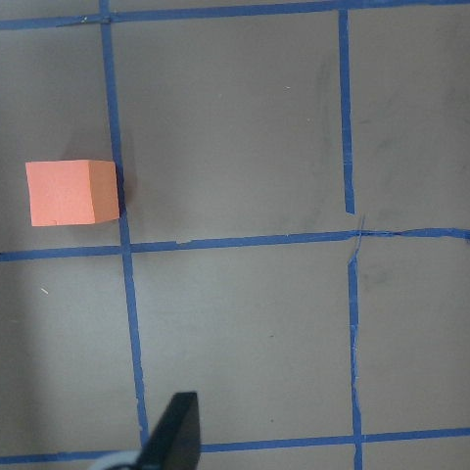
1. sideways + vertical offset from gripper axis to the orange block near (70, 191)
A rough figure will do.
left: 23 centimetres; up: 7 centimetres
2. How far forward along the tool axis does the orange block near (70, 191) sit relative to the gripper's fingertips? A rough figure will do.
roughly 27 centimetres
